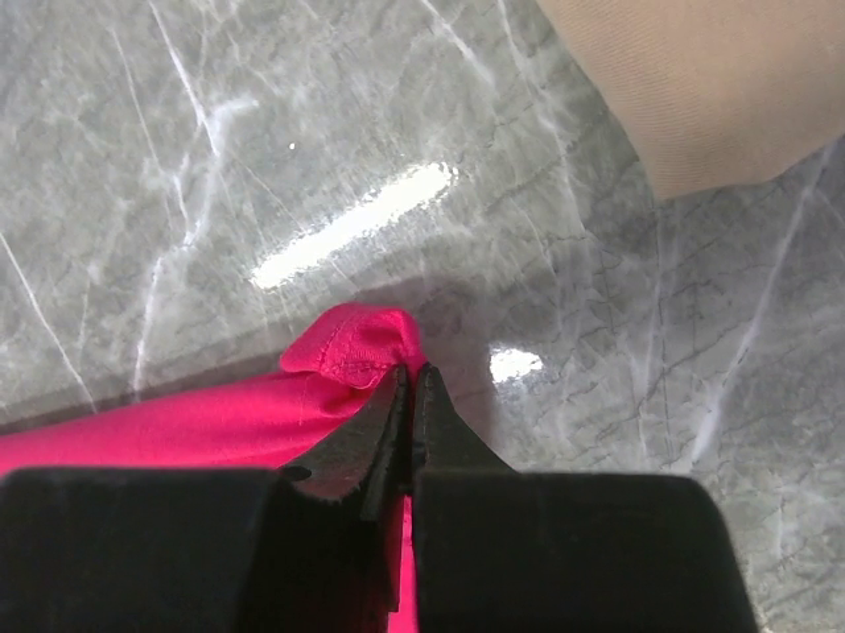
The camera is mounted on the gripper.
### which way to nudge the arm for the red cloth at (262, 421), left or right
Left.

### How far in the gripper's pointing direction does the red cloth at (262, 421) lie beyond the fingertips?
0.9 centimeters.

